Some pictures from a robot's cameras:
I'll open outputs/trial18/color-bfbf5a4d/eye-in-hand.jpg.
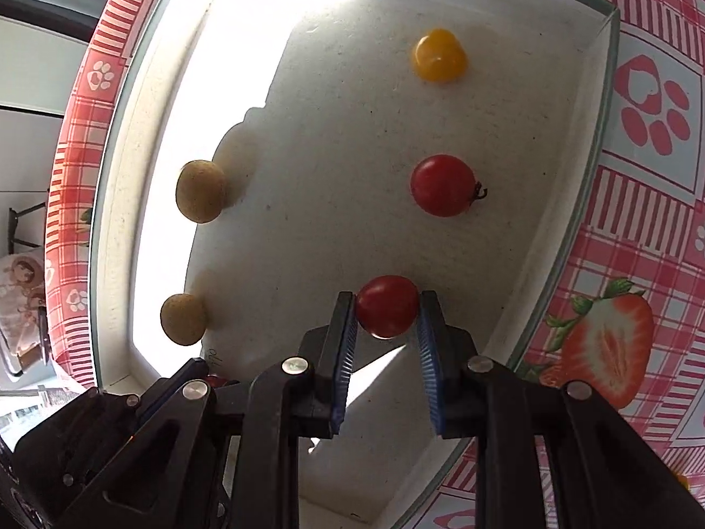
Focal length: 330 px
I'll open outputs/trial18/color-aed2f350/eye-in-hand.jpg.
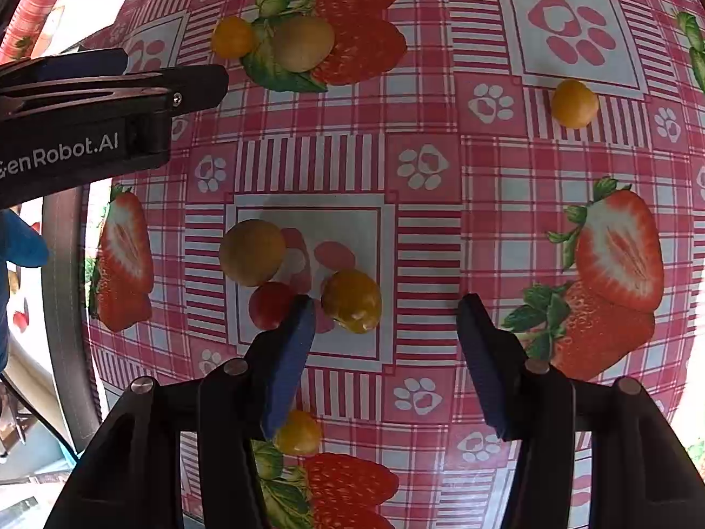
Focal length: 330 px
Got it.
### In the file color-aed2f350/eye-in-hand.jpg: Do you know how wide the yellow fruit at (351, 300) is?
2.2 cm.

